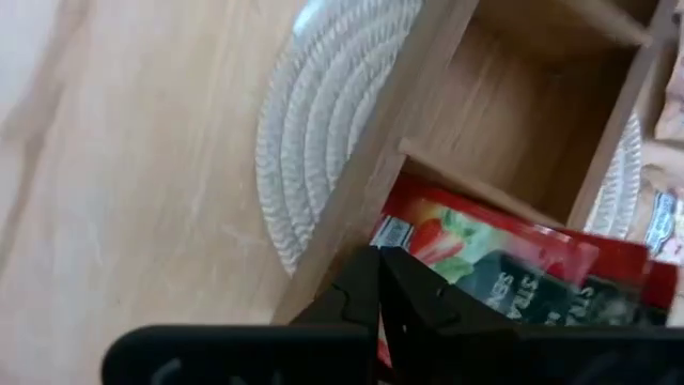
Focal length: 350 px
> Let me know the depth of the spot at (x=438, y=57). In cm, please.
11.3
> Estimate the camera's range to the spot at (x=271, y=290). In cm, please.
15.3
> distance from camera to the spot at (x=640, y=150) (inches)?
7.6
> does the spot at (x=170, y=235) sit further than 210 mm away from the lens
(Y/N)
N
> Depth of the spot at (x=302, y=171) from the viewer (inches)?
6.1
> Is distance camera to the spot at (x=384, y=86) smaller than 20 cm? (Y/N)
Y
